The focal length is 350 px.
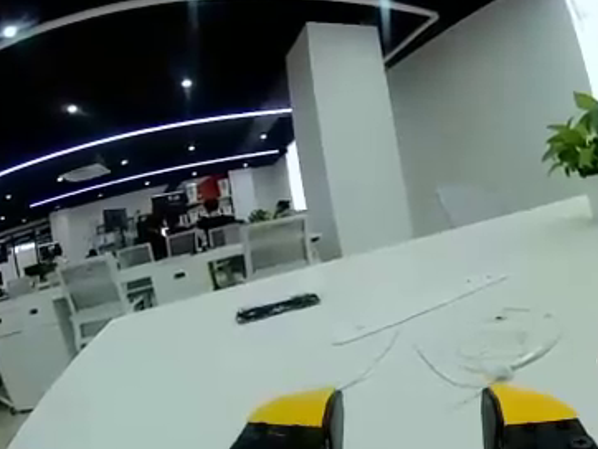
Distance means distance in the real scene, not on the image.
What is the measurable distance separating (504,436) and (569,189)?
266.0 centimetres

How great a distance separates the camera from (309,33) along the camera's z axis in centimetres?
270.8

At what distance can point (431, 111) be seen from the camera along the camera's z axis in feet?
10.630

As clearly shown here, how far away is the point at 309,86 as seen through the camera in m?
2.786

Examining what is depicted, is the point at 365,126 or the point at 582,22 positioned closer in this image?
the point at 582,22

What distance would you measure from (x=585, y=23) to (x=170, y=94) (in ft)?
14.428

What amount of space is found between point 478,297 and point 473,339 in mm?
134

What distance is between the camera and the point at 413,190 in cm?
373.8

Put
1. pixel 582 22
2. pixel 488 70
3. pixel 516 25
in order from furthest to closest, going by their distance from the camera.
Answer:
pixel 488 70 > pixel 516 25 > pixel 582 22

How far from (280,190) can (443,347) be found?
4969 mm

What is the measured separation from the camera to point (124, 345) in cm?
57.9

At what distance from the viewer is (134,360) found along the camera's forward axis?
48.3 centimetres

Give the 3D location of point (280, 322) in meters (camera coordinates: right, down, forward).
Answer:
(-0.035, 0.152, 0.537)

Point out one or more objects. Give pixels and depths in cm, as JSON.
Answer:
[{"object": "coiled earphones", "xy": [494, 345], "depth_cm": 28.0}]

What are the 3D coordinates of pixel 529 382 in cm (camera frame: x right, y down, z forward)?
(16.8, 12.5, 20.4)

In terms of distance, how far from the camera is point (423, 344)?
0.338 metres

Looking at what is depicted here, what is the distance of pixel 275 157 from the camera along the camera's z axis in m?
5.394

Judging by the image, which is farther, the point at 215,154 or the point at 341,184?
the point at 215,154
